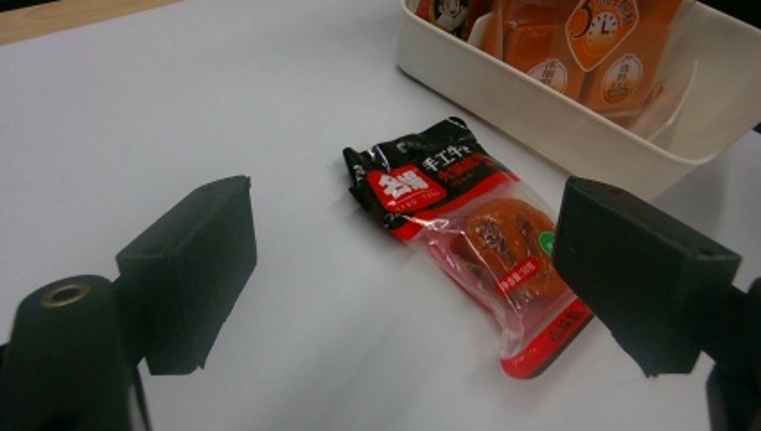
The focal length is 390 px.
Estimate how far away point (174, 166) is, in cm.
21.2
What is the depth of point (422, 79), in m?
0.304
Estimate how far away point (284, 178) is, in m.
0.223
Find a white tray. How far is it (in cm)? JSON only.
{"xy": [591, 146], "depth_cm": 24.9}
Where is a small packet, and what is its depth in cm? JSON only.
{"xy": [442, 194], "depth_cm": 22.8}
